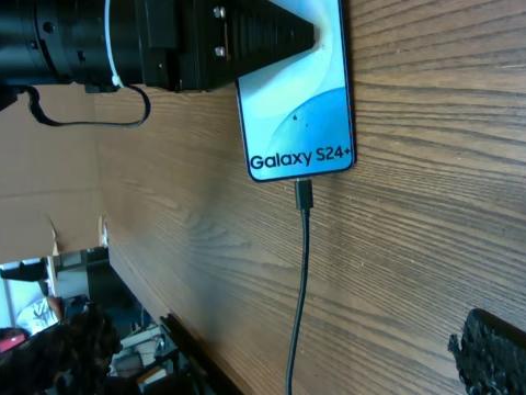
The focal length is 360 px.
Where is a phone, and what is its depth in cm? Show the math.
Pixel: (294, 93)
Opposite edges: (238, 93), (347, 83)
Apparent size = √((347 - 238)² + (93 - 83)²) = 109 px
Actual size ≈ 7.7 cm
Distance from the camera = focal length × actual size / apparent size = 360 × 7.7 / 109 = 25.4 cm
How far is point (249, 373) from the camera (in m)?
0.42
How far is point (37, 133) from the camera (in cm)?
75.6
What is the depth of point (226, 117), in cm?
38.1
